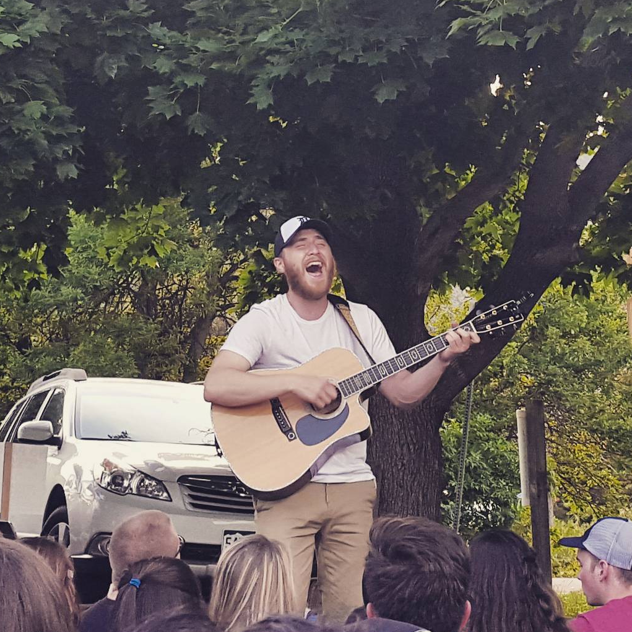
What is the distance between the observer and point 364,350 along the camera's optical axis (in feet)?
16.7

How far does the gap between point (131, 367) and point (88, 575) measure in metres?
13.9

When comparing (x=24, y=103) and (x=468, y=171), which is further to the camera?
(x=468, y=171)

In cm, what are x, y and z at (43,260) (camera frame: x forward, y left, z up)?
(960, 227, 46)

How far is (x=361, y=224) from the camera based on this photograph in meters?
8.51

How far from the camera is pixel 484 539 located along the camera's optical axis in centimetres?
356

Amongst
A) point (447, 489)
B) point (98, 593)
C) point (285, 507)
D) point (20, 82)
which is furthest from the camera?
point (447, 489)

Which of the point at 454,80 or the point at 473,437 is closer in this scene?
the point at 454,80

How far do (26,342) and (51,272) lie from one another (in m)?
14.0

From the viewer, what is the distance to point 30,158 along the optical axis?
6.08 meters

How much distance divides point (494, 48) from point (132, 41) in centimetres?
205

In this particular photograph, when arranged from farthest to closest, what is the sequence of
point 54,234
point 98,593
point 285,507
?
point 54,234
point 98,593
point 285,507

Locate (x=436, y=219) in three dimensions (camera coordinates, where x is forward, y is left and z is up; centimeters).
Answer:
(872, -91, 73)

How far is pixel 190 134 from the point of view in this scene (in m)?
6.77

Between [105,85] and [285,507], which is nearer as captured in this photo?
[285,507]

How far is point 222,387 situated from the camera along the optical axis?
4.84 meters

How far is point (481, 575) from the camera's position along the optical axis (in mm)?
3429

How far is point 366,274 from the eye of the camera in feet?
28.1

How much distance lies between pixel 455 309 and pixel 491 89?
564 inches

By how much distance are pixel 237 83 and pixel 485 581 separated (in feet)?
12.6

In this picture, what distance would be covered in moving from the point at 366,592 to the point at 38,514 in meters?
4.72

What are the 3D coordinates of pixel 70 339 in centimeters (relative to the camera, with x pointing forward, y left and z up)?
(2277, 485, -46)

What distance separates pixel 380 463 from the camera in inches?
340
